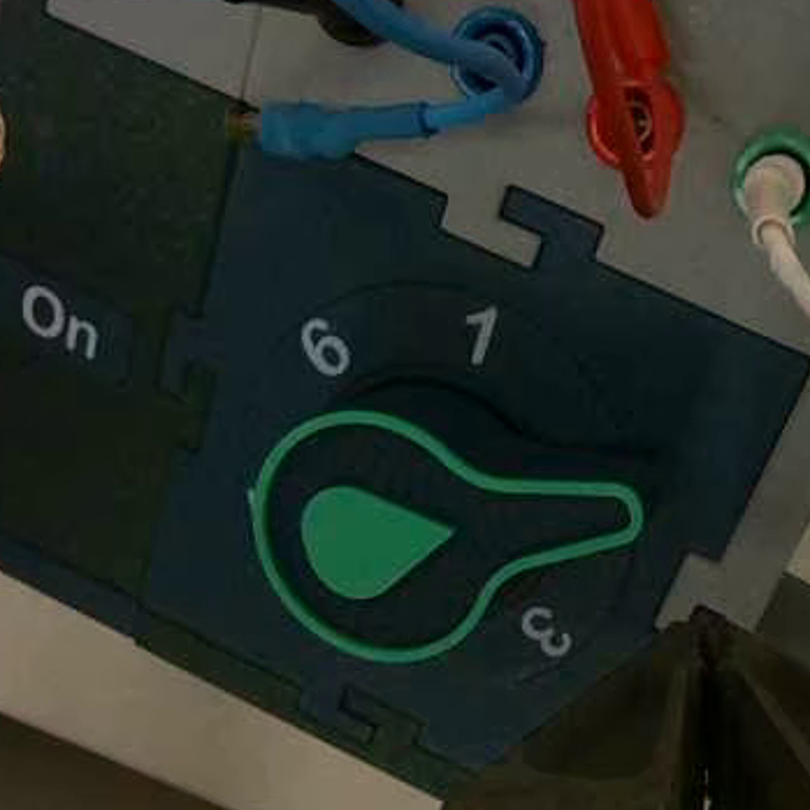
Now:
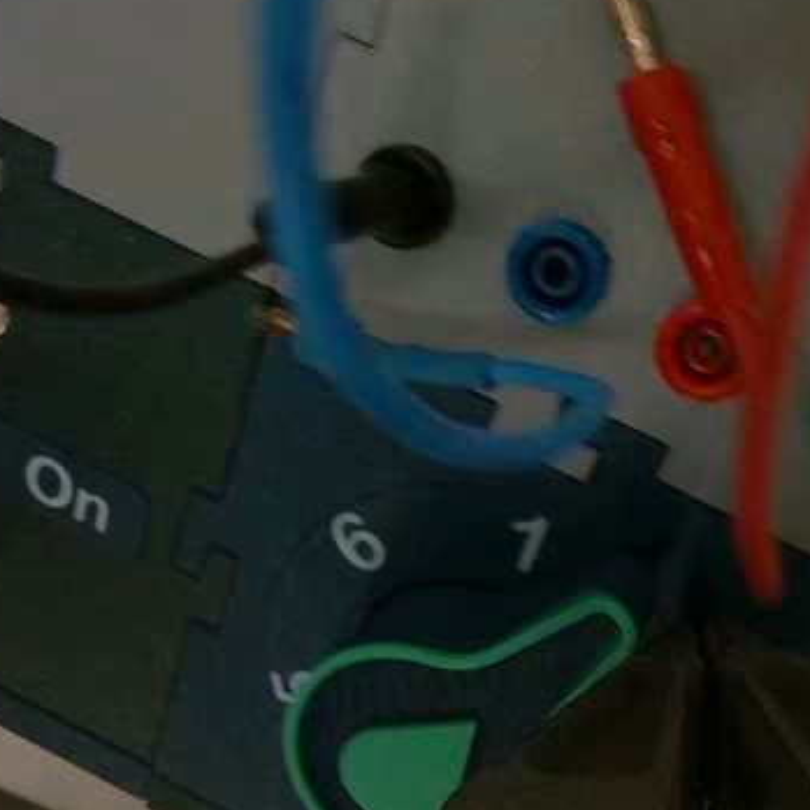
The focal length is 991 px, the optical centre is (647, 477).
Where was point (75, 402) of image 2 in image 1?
[66, 229]
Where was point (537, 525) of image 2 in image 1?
[487, 316]
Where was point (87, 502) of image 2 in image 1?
[77, 329]
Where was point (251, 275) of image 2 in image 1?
[223, 89]
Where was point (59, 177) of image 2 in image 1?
[50, 7]
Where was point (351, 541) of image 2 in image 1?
[319, 348]
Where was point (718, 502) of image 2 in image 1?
[653, 277]
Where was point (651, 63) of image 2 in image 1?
out of view
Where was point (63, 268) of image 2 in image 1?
[55, 96]
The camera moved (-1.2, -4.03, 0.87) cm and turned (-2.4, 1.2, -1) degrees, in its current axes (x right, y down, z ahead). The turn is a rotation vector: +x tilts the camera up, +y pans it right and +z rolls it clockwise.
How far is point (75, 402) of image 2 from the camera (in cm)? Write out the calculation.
Same point in image 1: (66, 229)
Lens distortion: small
Without the rotation = (66, 229) rotated by (2.4, -1.2, 1) degrees = (36, 170)
Disparity in y = 170 − 402 = -232 px
Pixels from centre = 170 − 477 = -307 px
Depth = (focal length × move down − pixels from centre × move ahead) / disparity = (991 × (-4.03) − (-307) × 0.87) / (-232) = (-3993.73 − (-267.09)) / (-232) = -3726.64 / (-232) = 16.1 cm
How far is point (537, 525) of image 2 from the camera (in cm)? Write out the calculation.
Same point in image 1: (487, 316)
Lens distortion: small
Without the rotation = (487, 316) rotated by (2.4, -1.2, 1) degrees = (468, 269)
Disparity in y = 269 − 525 = -256 px
Pixels from centre = 269 − 477 = -208 px
Depth = (focal length × move down − pixels from centre × move ahead) / disparity = (991 × (-4.03) − (-208) × 0.87) / (-256) = (-3993.73 − (-180.96)) / (-256) = -3812.77 / (-256) = 14.9 cm
